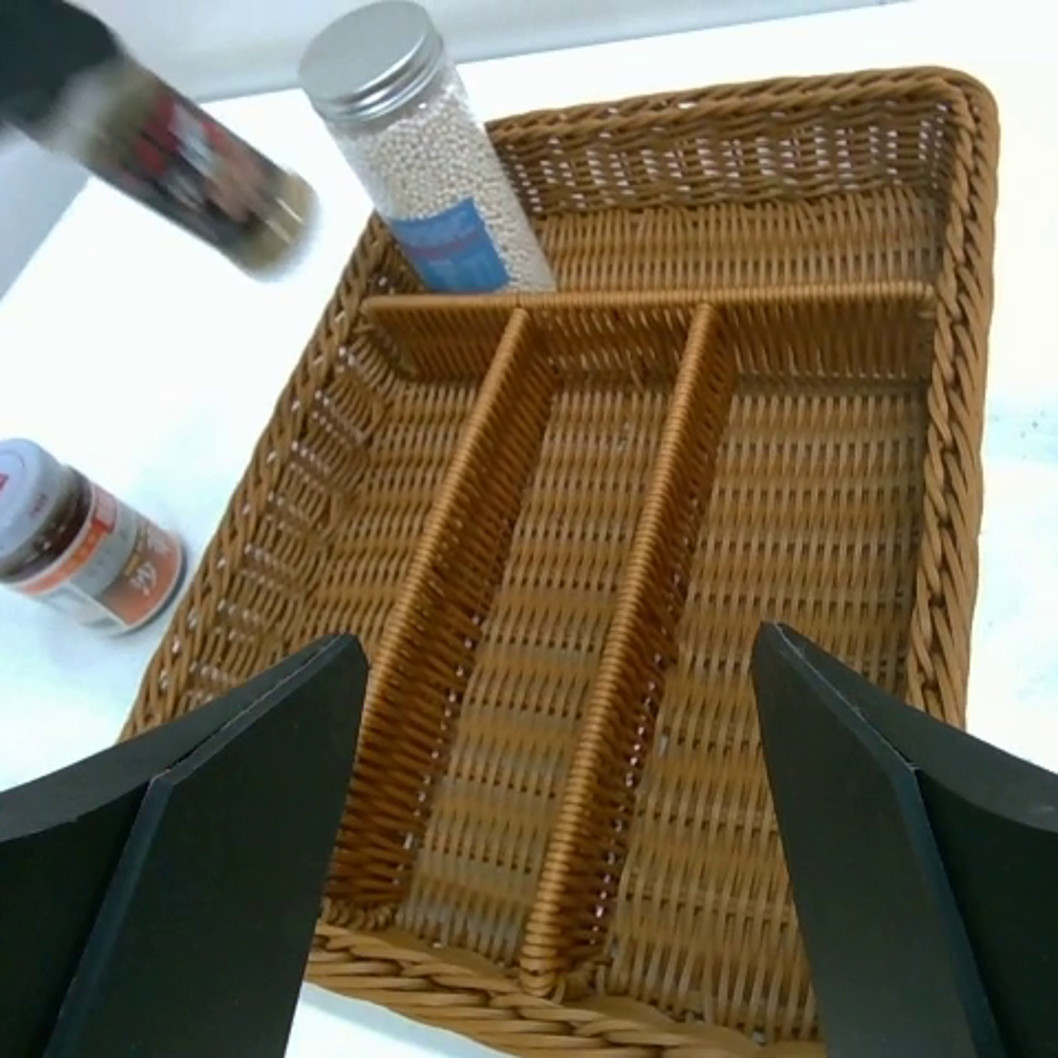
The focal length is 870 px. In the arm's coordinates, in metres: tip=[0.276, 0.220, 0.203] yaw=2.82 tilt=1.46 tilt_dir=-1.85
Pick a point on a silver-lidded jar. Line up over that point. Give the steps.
Silver-lidded jar: pixel (378, 76)
Where the gripper would land: (744, 864)
Error right in the picture ≈ -0.080 m
Error up in the picture ≈ 0.253 m
Picture right, in the arm's axes = (cos(yaw), sin(yaw)) = (cos(2.82), sin(2.82)) = (-0.949, 0.316)
Picture up, in the arm's axes = (-sin(yaw), cos(yaw)) = (-0.316, -0.949)
Move = error right × picture right + error up × picture up = -0.080 × (-0.949, 0.316) + 0.253 × (-0.316, -0.949) = (-0.004, -0.265) m
Goal = tip + move = (0.276, 0.220) + (-0.004, -0.265) = (0.272, -0.045) m
Length of the move = √((-0.004)² + (-0.265)²) = 0.265 m
Lined up already (within 0.02 m)? 0.265 ≥ 0.02, so no
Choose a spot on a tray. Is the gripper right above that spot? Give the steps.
Tray: pixel (554, 497)
Where the gripper would land: (744, 864)
Error right in the picture ≈ -0.067 m
Error up in the picture ≈ 0.160 m
Picture right, in the arm's axes = (cos(yaw), sin(yaw)) = (cos(2.82), sin(2.82)) = (-0.949, 0.316)
Picture up, in the arm's axes = (-sin(yaw), cos(yaw)) = (-0.316, -0.949)
Move = error right × picture right + error up × picture up = -0.067 × (-0.949, 0.316) + 0.160 × (-0.316, -0.949) = (0.013, -0.173) m
Goal = tip + move = (0.276, 0.220) + (0.013, -0.173) = (0.289, 0.047) m
Length of the move = √(0.013² + (-0.173)²) = 0.173 m
Lined up (within 0.02 m)? 0.173 ≥ 0.02, so no
